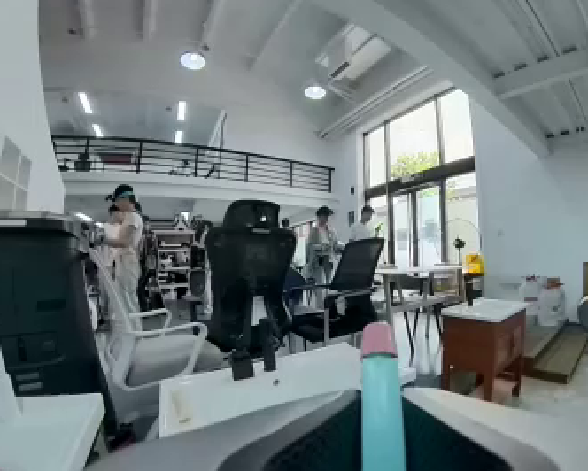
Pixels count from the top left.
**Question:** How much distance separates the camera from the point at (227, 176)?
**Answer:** 6.56 m.

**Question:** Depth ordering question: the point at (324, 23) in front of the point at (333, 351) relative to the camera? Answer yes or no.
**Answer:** No.

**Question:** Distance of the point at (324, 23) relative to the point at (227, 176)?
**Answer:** 3.98 m.

